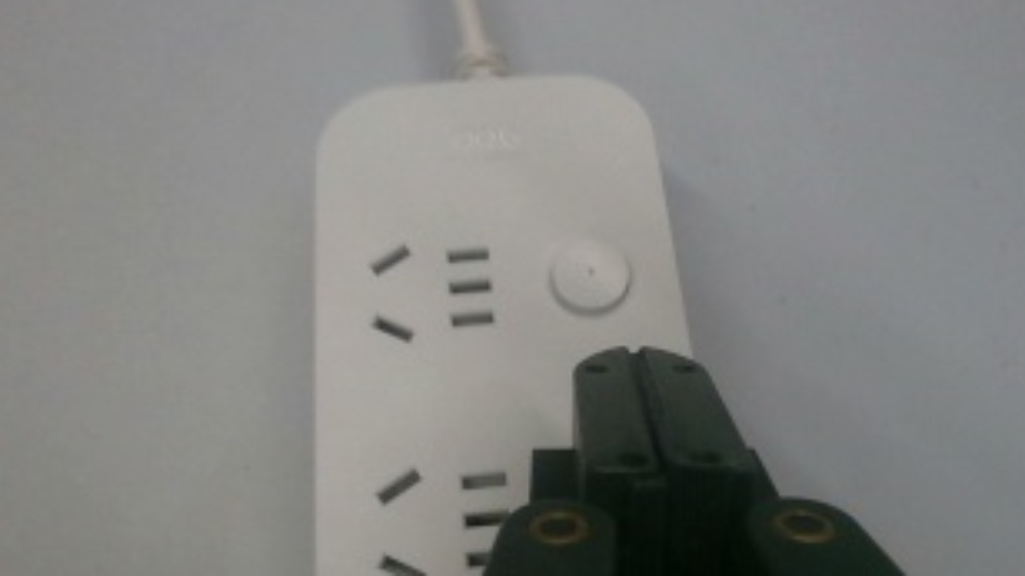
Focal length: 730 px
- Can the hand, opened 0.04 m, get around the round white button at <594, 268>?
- yes
